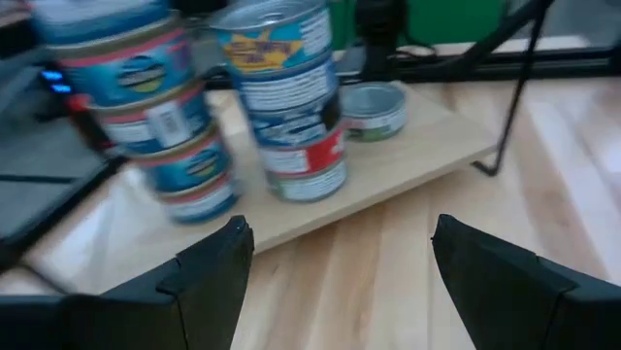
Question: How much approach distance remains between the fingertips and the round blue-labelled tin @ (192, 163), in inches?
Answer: Around 5.4 inches

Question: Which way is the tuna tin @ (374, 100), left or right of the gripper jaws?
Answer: Right

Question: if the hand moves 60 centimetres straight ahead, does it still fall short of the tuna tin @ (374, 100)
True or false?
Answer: False

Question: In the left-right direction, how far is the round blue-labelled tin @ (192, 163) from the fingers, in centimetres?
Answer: 10.5 centimetres left

